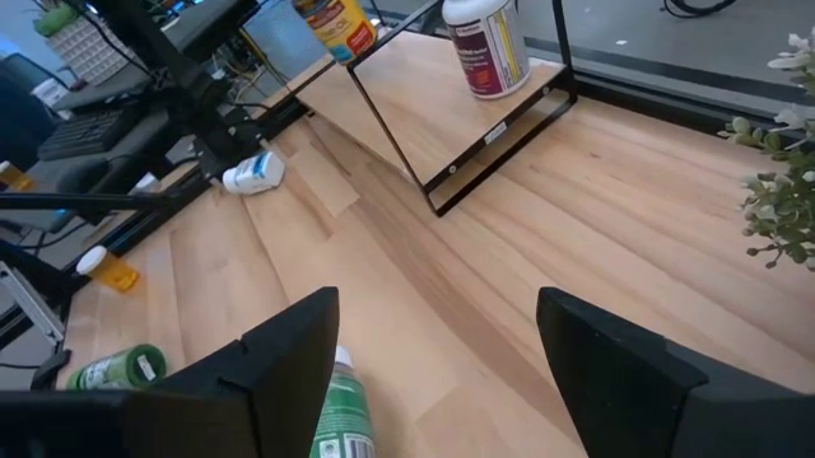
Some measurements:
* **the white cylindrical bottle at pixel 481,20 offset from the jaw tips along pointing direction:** 316 mm
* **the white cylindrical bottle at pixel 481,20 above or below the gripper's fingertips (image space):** above
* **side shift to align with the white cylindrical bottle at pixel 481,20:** right by 59 mm
